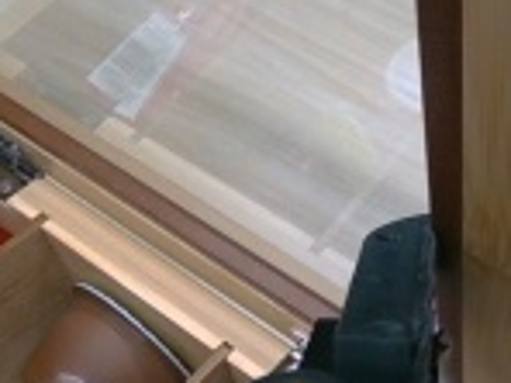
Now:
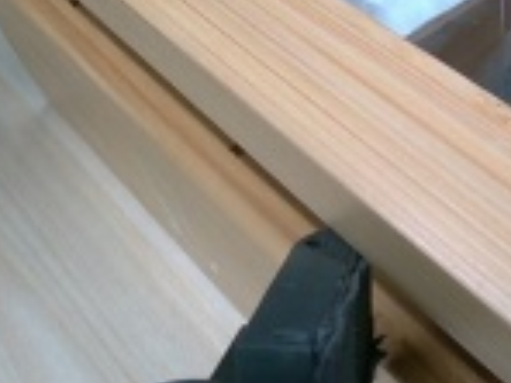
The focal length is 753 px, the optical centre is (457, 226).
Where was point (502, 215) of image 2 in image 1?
out of view
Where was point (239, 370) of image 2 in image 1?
on the gripper
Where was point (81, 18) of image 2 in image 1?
out of view
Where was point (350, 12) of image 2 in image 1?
out of view
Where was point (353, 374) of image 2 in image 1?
on the gripper
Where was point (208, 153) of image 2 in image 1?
out of view
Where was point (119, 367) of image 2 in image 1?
out of view
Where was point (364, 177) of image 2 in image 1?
out of view
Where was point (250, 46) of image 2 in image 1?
out of view
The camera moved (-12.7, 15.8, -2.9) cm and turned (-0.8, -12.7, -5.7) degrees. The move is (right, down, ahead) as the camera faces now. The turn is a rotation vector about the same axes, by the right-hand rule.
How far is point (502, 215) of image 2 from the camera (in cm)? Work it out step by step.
In image 1: out of view, so can't triangulate
Estimated depth ≈ 8.0 cm
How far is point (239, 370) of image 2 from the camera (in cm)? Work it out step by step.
In image 1: it moves with the camera, so can't triangulate
Estimated depth ≈ 6.9 cm
